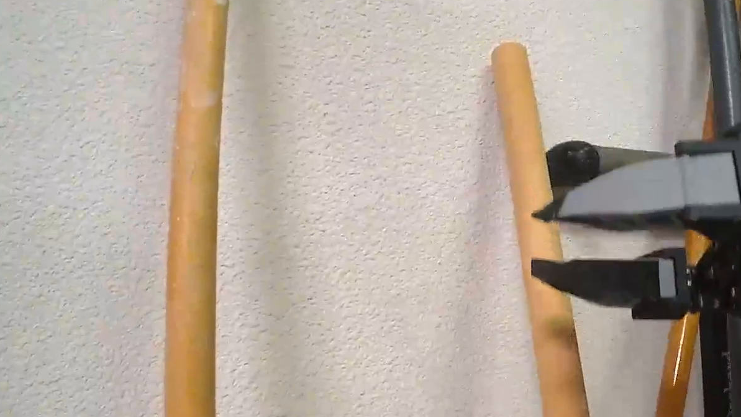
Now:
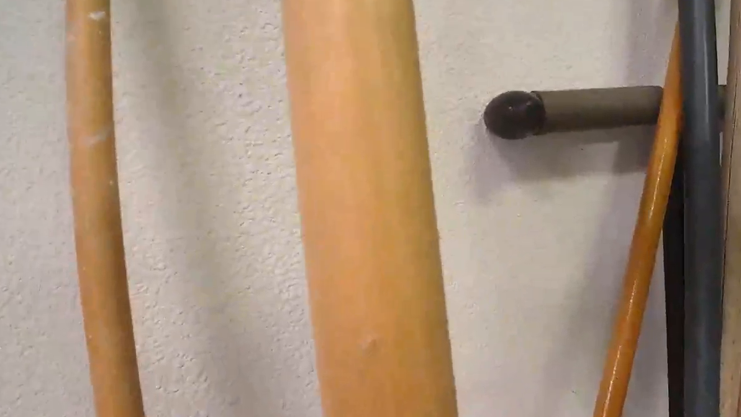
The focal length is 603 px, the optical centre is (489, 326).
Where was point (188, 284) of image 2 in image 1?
[253, 285]
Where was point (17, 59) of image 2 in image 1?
[121, 43]
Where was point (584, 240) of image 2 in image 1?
hidden
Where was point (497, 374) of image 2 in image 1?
out of view
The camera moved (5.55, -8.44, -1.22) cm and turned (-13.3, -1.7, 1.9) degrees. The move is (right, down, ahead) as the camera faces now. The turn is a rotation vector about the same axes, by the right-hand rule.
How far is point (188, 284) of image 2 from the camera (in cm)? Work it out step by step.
Match in image 1: (253, 285)
Lens distortion: too large to triangulate
Estimated depth ≈ 39.7 cm
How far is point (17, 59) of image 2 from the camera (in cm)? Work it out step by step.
Match in image 1: (121, 43)
Lens distortion: too large to triangulate
Estimated depth ≈ 31.5 cm
